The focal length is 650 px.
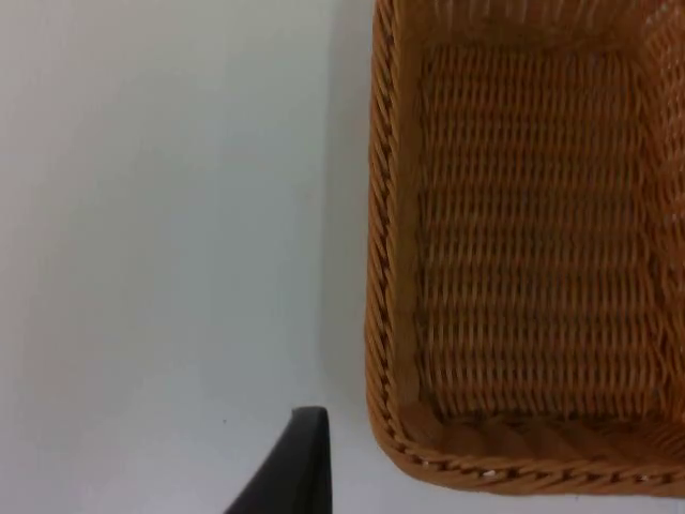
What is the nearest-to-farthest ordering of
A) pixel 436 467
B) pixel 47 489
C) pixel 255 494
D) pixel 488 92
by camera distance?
pixel 255 494
pixel 436 467
pixel 47 489
pixel 488 92

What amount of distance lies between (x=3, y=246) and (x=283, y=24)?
22.8 centimetres

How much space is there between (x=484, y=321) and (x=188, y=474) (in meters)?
0.18

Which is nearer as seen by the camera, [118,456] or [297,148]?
[118,456]

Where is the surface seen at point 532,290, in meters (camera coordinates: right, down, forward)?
(0.108, 0.013, 0.381)

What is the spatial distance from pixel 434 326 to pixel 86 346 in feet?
0.65

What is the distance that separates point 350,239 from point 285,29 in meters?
0.16

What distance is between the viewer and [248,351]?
1.235 feet

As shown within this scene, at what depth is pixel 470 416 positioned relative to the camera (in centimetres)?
36.1

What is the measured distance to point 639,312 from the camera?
0.38 m

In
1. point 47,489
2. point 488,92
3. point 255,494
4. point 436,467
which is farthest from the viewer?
point 488,92

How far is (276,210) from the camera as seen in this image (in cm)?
40.4

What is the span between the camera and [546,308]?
14.92 inches

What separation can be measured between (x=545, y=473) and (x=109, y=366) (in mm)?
238

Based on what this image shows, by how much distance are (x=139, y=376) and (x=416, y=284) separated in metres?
0.17

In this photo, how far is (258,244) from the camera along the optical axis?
1.301ft

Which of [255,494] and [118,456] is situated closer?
[255,494]

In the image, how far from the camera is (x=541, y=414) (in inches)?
14.23

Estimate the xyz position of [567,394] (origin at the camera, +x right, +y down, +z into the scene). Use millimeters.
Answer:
(122, 70, 365)

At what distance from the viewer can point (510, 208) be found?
1.287 feet

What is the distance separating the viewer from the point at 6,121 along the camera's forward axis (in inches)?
16.40

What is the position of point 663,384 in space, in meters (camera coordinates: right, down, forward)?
(0.175, 0.064, 0.366)

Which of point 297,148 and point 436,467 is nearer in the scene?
point 436,467
